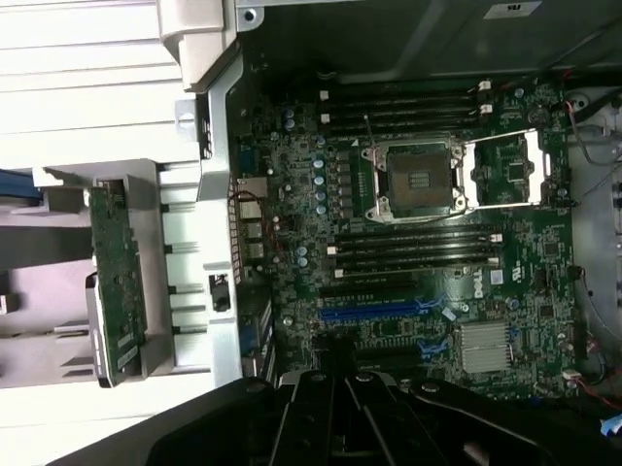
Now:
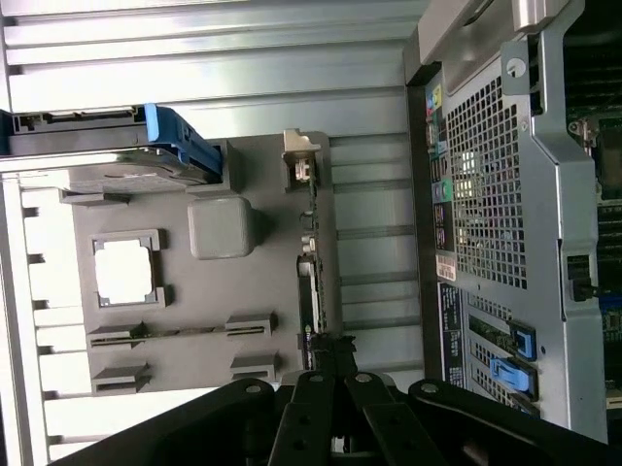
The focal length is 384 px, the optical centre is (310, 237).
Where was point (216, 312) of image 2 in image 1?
[57, 317]
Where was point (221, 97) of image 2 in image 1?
[62, 128]
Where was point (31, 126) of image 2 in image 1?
out of view
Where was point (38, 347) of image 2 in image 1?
out of view
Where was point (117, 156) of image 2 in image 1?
out of view
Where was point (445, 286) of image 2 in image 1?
hidden
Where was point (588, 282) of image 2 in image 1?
[227, 295]
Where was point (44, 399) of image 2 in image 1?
out of view
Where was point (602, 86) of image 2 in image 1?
[391, 118]
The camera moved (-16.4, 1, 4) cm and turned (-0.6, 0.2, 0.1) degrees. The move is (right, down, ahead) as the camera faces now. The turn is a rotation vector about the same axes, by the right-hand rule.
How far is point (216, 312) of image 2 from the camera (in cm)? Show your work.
In image 1: (57, 317)
Lens distortion: small
Without the rotation = (57, 317) rotated by (0.6, -0.2, -0.1) degrees = (56, 313)
Disparity in x = 56 - 216 = -160 px
Pixels from centre = 56 - 310 = -254 px
Depth = (focal length × move right - pixels from centre × move ahead) / disparity = (384 × (-16.4) - (-254) × 4) / (-160) = (-6297.6 - (-1016)) / (-160) = -5281.6 / (-160) = 33.0 cm
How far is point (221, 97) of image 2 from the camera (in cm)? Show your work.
In image 1: (62, 128)
Lens distortion: small
Without the rotation = (62, 128) rotated by (0.6, -0.2, -0.1) degrees = (59, 124)
Disparity in x = 59 - 221 = -162 px
Pixels from centre = 59 - 310 = -251 px
Depth = (focal length × move right - pixels from centre × move ahead) / disparity = (384 × (-16.4) - (-251) × 4) / (-162) = (-6297.6 - (-1004)) / (-162) = -5293.6 / (-162) = 32.7 cm
